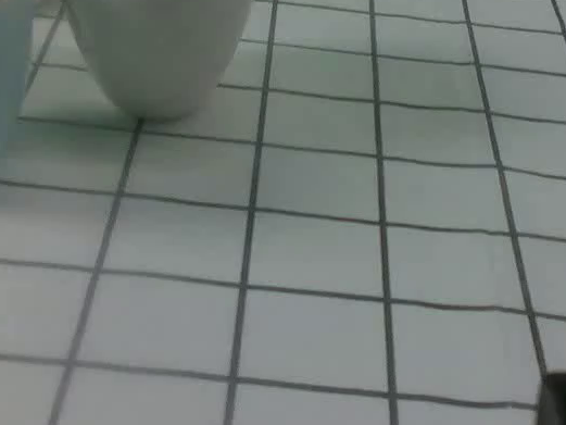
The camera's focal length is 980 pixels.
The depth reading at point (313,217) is 14.1 in.
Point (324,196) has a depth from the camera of 14.5 in.
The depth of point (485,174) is 15.3 in.
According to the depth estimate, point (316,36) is 18.1 in from the camera.
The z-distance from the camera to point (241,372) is 11.8 in.
